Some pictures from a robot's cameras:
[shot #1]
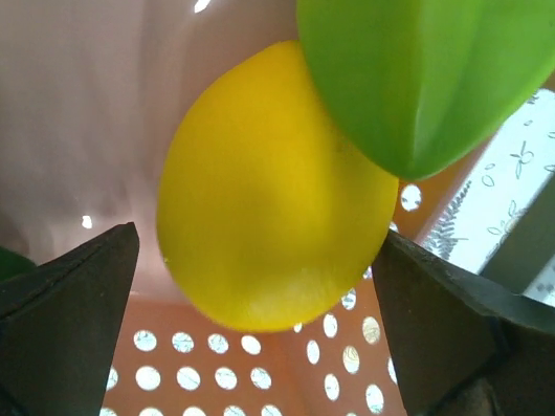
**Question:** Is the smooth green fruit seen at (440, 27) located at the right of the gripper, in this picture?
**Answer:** Yes.

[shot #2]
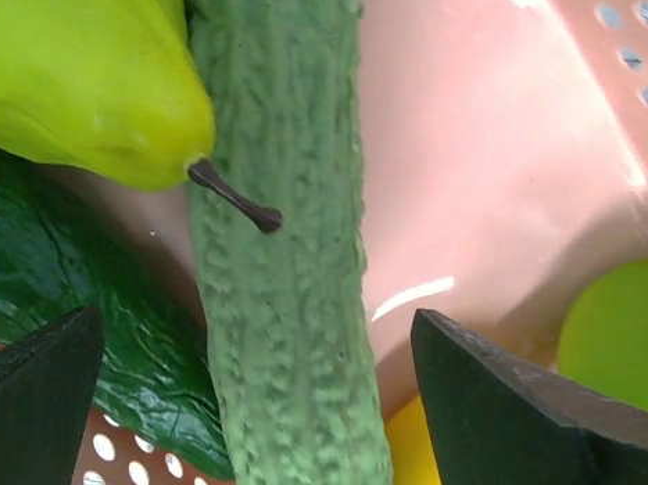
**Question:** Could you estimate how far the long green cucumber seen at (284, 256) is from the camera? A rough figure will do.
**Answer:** Approx. 6 in.

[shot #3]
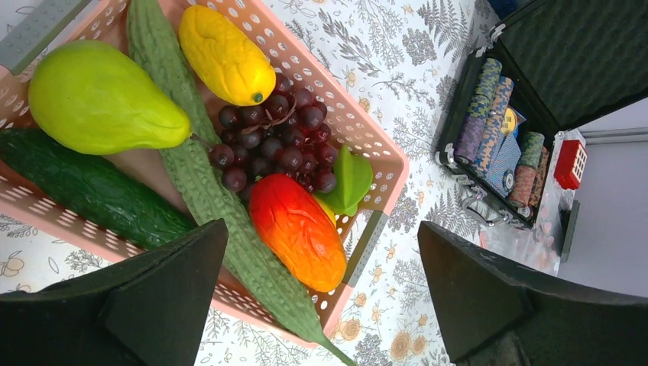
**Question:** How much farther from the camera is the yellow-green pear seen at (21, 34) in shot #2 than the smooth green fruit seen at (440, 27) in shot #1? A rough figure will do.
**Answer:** 1 in.

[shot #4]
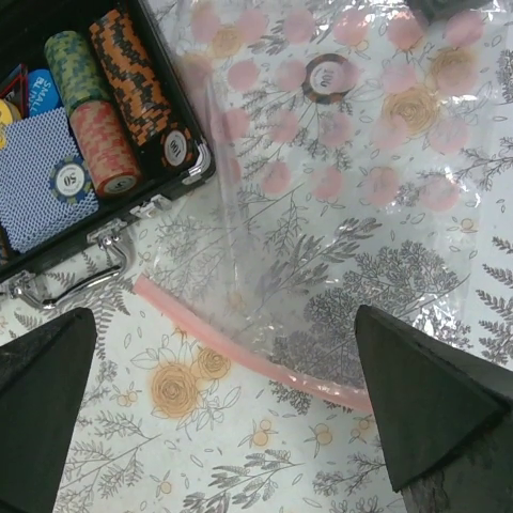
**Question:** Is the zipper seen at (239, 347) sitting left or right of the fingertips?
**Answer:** Right.

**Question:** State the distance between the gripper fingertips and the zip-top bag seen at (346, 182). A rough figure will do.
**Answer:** Approx. 9 in.

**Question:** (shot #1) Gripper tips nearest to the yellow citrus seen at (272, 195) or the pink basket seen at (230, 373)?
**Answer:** The yellow citrus.

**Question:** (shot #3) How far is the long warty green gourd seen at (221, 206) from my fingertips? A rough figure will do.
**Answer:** Approx. 5 in.

